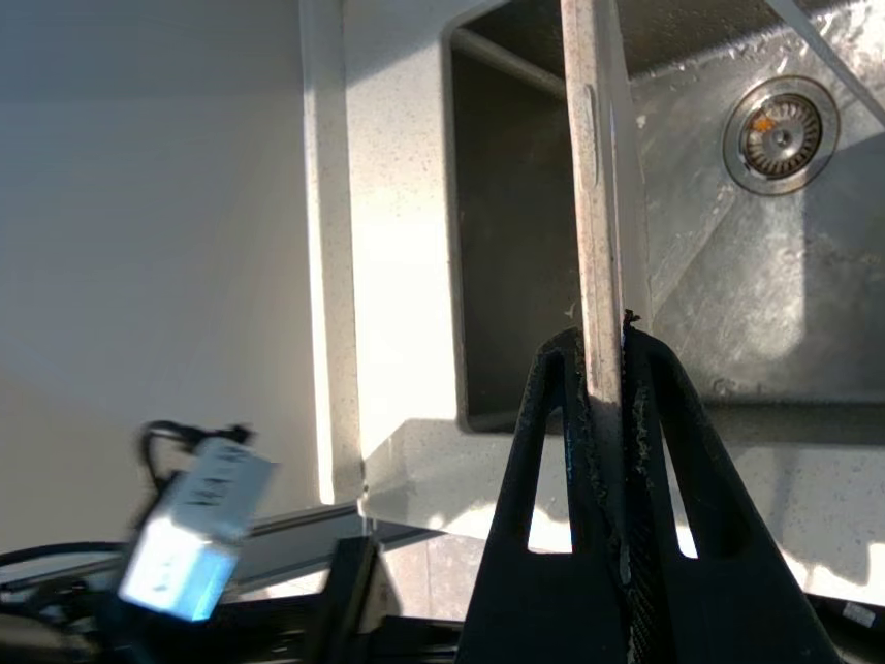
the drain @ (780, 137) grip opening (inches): 4.4
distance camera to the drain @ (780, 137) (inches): 25.9
